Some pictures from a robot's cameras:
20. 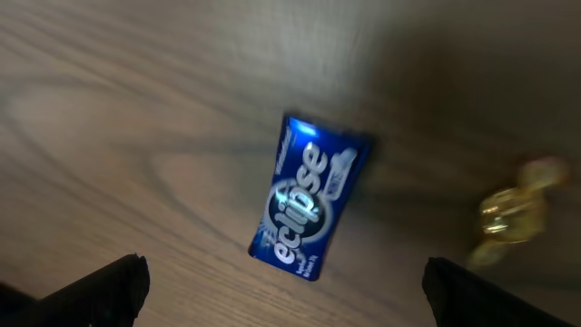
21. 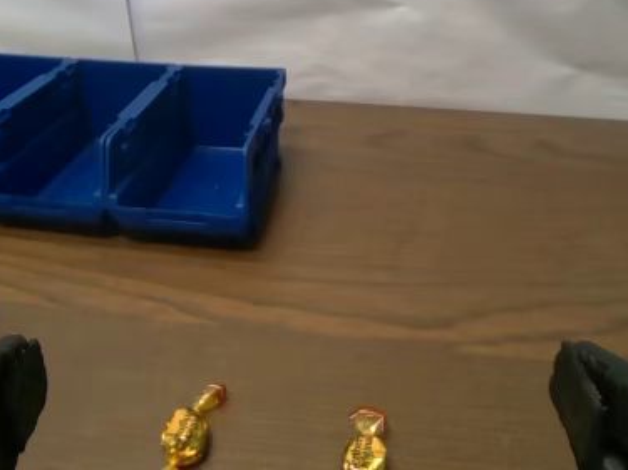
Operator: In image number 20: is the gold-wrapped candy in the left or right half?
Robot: right
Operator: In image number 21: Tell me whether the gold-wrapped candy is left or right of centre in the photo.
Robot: left
